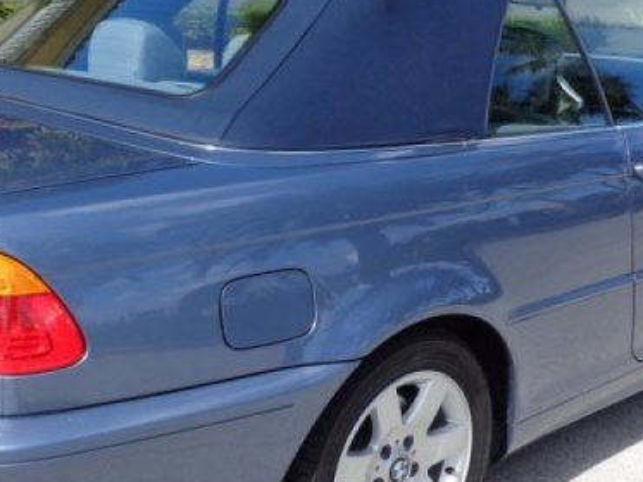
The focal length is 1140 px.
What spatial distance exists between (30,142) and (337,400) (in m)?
0.93

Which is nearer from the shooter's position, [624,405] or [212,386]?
[212,386]

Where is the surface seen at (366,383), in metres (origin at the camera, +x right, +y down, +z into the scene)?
(0.10, 0.32, 2.58)

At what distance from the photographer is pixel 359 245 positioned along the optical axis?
99.0 inches

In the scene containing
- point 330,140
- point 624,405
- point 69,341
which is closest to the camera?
point 69,341

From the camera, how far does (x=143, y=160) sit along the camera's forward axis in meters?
2.50

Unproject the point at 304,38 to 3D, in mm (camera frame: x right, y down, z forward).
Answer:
(-42, -480, 2712)

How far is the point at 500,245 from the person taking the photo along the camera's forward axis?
2.85m

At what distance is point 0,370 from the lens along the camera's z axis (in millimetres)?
2117

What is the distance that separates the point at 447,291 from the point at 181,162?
70 centimetres

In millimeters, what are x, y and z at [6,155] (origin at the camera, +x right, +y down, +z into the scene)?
(-701, -189, 2510)

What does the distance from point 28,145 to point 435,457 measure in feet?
4.15

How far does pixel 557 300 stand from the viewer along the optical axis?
305 centimetres

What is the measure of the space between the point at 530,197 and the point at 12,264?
4.59 feet

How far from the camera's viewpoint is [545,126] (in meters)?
3.12

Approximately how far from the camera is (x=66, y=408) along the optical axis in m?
2.15

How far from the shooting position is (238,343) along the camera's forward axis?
2311 mm

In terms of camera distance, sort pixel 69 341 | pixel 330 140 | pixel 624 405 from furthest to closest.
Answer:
pixel 624 405 → pixel 330 140 → pixel 69 341

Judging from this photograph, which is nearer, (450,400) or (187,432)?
(187,432)

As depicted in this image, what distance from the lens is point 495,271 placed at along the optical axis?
2838mm

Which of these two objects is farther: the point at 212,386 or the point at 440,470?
the point at 440,470

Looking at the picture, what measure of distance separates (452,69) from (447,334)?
675mm

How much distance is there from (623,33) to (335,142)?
152 centimetres
